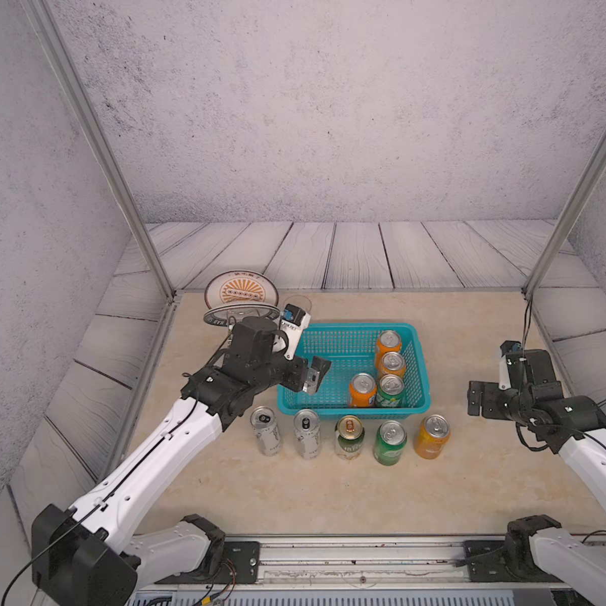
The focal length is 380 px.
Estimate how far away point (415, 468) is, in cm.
87.3
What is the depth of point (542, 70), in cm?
80.3
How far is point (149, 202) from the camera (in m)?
1.031
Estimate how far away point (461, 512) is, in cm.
81.2
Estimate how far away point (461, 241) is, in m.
1.128
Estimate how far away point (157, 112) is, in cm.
86.1
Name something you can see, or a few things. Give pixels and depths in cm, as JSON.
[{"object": "green gold beer can", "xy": [349, 429], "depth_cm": 81.2}, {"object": "upright plate with sunburst", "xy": [226, 286], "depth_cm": 103.4}]
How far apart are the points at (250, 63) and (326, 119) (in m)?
0.193
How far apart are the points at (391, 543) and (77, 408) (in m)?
0.722
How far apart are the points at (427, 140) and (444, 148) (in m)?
0.048
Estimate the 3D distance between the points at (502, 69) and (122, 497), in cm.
100.6
